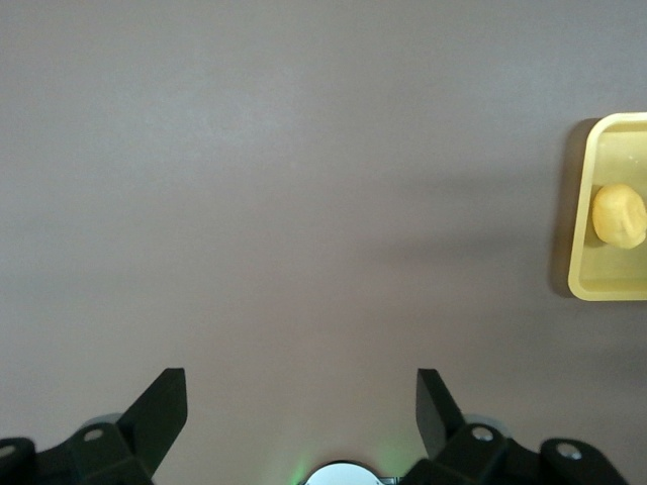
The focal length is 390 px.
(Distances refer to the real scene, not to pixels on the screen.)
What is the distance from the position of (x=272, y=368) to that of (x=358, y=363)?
0.143 m

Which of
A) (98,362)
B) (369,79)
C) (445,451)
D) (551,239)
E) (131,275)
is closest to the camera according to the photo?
(445,451)

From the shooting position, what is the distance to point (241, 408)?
0.676 m

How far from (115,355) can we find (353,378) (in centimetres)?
40.9

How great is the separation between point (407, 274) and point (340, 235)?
11.9cm

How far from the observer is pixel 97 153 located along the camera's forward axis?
587mm

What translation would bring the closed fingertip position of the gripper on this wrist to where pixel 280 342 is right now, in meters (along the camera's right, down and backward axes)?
(-0.065, 0.094, -0.476)

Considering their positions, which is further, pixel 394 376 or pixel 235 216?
pixel 394 376

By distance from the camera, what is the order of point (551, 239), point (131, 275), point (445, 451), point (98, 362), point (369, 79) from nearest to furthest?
point (445, 451) < point (369, 79) < point (551, 239) < point (131, 275) < point (98, 362)

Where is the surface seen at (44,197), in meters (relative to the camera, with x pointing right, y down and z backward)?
(-0.442, -0.077, -0.610)

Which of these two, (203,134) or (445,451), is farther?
(203,134)

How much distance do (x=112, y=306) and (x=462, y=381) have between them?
58.9 cm

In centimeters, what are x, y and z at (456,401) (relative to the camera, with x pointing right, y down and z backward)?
(21.4, 25.6, -64.3)

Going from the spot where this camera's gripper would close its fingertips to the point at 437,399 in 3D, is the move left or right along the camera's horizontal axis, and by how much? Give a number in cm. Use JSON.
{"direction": "right", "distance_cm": 4.6}

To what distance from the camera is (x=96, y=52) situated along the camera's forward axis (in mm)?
551

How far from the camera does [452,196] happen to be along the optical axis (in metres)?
0.565

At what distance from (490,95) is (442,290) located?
28.6 centimetres

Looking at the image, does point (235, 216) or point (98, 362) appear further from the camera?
point (98, 362)

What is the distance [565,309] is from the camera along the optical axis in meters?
0.593

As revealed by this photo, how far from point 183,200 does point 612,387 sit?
73.3 cm

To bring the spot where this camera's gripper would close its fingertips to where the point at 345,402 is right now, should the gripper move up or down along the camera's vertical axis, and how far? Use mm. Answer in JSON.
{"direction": "down", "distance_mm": 201}

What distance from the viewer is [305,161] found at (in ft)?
1.865

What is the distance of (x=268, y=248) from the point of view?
604 millimetres

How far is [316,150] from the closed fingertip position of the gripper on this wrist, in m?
0.447

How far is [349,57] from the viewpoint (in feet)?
1.740

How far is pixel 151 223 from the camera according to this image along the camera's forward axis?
1.994 ft

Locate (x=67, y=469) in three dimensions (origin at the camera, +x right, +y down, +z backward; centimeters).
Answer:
(-6.5, 5.6, -9.8)
